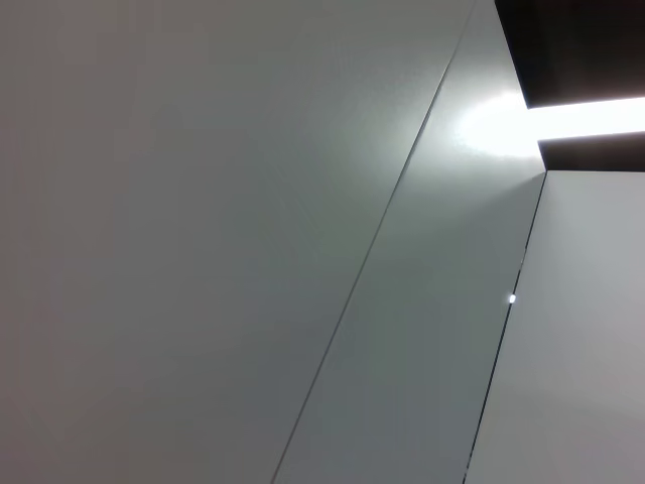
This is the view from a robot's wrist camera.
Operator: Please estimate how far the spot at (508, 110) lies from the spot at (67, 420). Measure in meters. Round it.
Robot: 0.78 m
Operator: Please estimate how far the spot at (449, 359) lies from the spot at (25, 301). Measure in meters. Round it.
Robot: 0.57 m
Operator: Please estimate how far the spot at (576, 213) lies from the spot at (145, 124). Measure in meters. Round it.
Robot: 0.81 m
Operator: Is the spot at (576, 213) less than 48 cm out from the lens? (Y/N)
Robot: N
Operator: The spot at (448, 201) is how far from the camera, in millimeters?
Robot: 793 mm
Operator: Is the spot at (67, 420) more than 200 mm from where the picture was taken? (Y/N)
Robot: Y
